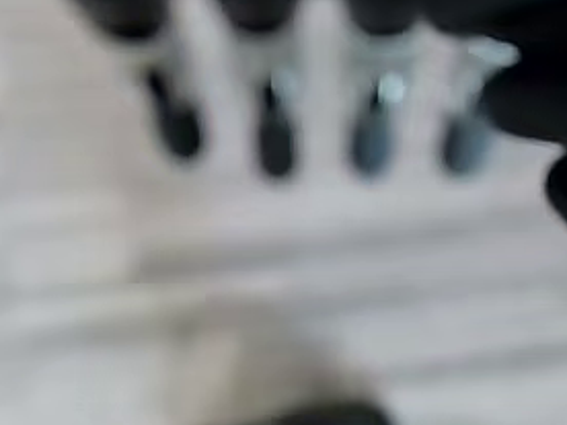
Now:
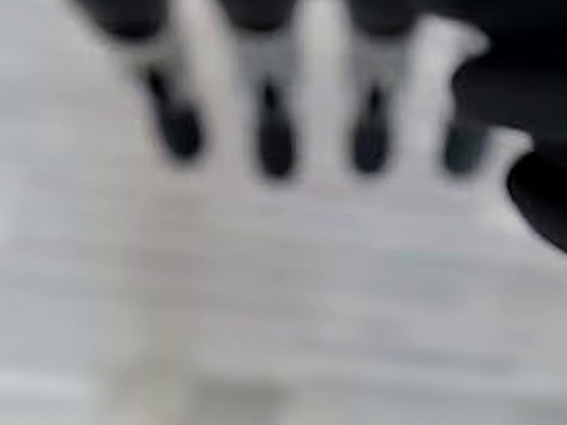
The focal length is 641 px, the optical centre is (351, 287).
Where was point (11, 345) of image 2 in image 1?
[38, 174]
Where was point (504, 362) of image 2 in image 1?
hidden
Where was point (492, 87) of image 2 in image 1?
on the gripper
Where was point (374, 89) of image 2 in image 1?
on the gripper
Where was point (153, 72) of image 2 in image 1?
on the gripper
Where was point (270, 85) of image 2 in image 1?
on the gripper
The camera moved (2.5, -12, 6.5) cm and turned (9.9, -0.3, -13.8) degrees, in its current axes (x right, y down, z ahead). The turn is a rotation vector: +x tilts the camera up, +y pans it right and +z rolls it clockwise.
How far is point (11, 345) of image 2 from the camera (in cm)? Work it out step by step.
Same point in image 1: (38, 174)
Lens distortion: small
Without the rotation = (38, 174) rotated by (-9.9, 0.3, 13.8) degrees = (72, 216)
Parallax in y = 216 - 345 = -129 px
Pixels from centre = 216 - 287 = -71 px
Depth = (focal length * move down - pixels from centre * move ahead) / parallax = (641 * (-12) - (-71) * 6.5) / (-129) = (-7692 - (-461.5)) / (-129) = -7230.5 / (-129) = 56.1 cm
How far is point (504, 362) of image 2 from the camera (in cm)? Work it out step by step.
Same point in image 1: hidden, so can't triangulate
Estimated depth: about 63.2 cm
